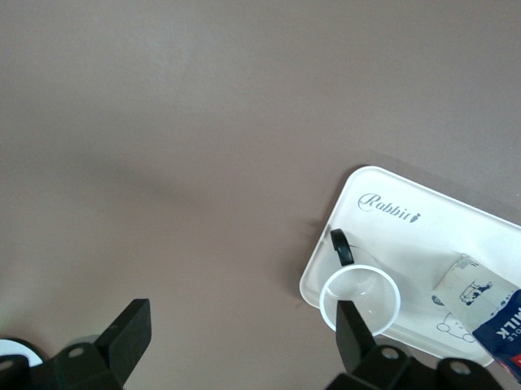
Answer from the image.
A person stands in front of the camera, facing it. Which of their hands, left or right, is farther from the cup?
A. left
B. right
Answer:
B
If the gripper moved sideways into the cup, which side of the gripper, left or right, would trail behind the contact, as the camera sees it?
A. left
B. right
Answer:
A
